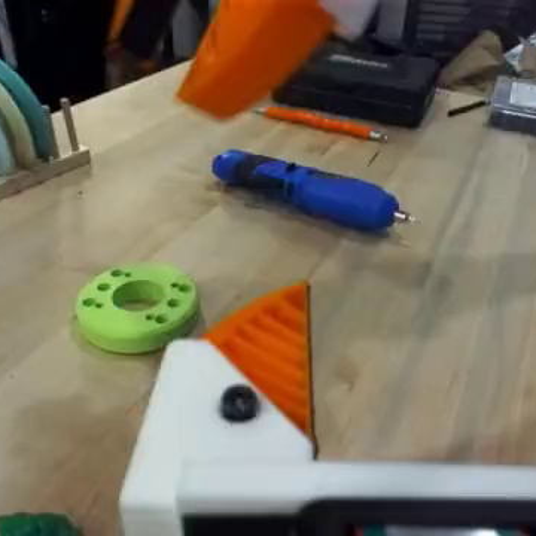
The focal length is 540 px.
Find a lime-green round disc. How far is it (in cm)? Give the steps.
Pixel: (139, 302)
Edges: (75, 308), (197, 308)
Apparent span = 197 - 75 = 122 px
Actual span ≈ 8.6 cm
Depth = focal length × actual span / apparent span = 540 × 8.6 / 122 = 38.1 cm
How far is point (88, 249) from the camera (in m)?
0.485
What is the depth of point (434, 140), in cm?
75.4
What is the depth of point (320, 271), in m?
0.484
